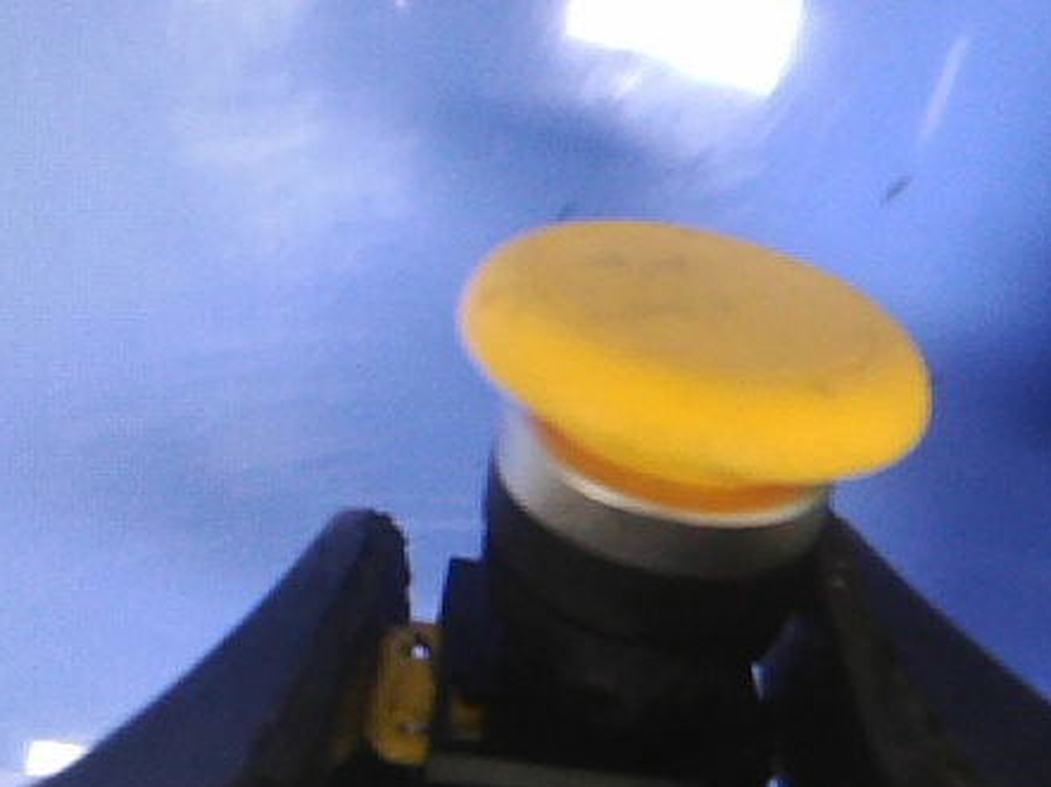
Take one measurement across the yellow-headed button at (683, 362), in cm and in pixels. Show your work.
True size ≈ 4.2 cm
Edges: (469, 349), (927, 377)
Size in the image = √((927 − 469)² + (377 − 349)²) = 459 px
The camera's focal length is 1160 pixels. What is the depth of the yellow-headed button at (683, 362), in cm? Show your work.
Distance from the camera = focal length × true size ÷ size in the image = 1160 × 4.2 ÷ 459 = 10.6 cm
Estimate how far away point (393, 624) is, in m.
0.117
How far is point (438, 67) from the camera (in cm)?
16.1
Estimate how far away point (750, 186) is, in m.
0.170
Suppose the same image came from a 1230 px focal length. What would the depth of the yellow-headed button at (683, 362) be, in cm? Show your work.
Distance from the camera = focal length × true size ÷ size in the image = 1230 × 4.2 ÷ 459 = 11.3 cm
